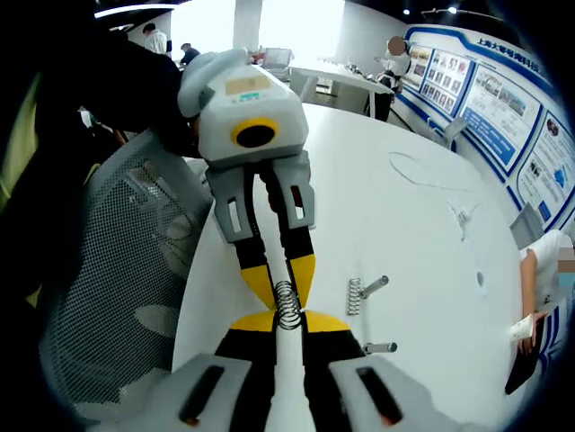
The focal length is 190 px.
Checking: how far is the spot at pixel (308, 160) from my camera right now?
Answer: 0.151 meters
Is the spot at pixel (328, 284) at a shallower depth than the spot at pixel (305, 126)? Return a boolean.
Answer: false
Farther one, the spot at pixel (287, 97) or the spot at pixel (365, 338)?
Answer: the spot at pixel (365, 338)
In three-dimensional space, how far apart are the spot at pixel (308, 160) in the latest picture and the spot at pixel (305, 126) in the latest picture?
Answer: 0.041 meters
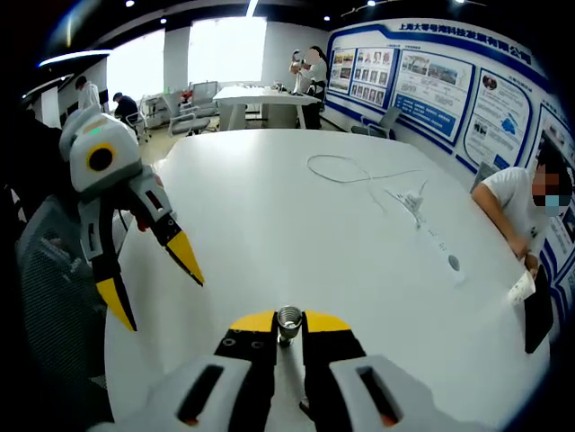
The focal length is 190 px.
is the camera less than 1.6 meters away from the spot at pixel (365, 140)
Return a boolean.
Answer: true
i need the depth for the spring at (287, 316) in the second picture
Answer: 0.113 meters
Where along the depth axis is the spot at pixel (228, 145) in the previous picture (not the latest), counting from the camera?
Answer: 0.106 meters
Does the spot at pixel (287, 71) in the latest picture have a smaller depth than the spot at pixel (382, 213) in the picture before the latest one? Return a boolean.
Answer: false
